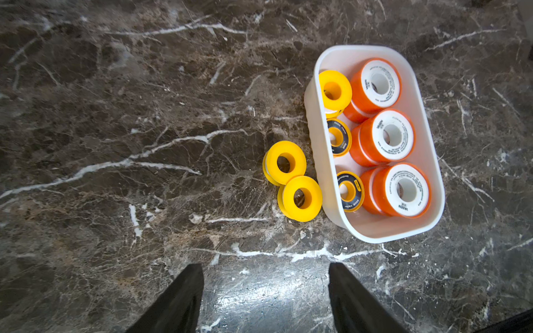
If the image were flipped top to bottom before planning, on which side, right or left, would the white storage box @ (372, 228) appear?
Right
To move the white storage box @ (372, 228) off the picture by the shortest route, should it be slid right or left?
Right
